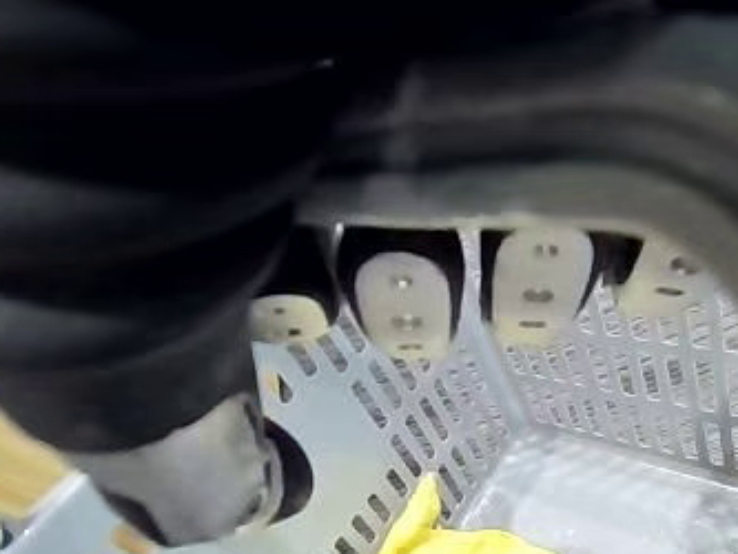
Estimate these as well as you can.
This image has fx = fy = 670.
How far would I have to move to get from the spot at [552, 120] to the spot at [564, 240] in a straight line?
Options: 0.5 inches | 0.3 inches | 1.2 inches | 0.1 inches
1.2 inches
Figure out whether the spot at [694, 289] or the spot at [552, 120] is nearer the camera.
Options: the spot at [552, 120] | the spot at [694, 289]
the spot at [552, 120]
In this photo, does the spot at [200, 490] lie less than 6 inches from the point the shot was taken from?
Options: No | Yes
Yes
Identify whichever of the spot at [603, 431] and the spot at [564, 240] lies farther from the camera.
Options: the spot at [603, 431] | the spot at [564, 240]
the spot at [603, 431]
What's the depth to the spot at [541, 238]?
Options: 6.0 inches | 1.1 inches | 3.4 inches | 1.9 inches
3.4 inches
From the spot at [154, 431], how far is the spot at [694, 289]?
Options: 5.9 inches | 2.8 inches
2.8 inches
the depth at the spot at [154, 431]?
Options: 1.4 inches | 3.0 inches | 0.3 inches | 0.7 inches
3.0 inches
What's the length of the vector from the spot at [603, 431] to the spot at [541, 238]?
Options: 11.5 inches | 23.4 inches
11.5 inches
